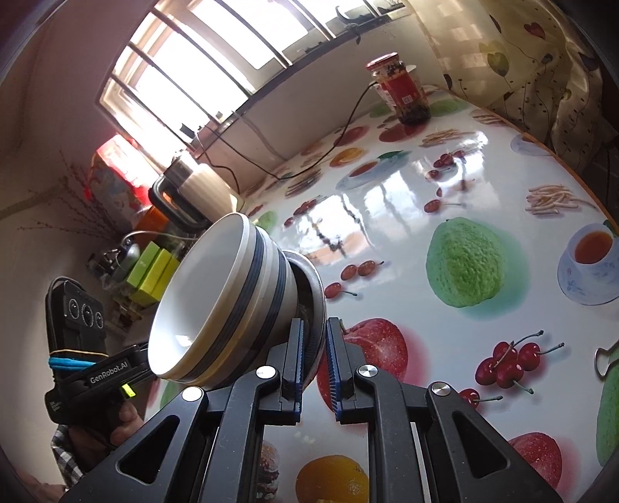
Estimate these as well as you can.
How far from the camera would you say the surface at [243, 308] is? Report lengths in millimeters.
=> 98
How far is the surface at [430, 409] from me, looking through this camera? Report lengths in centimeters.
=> 5.7
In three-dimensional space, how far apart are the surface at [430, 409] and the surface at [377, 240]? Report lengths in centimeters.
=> 20.5
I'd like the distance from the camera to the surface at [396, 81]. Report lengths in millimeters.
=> 288
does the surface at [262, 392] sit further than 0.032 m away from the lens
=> Yes
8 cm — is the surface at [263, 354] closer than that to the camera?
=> No
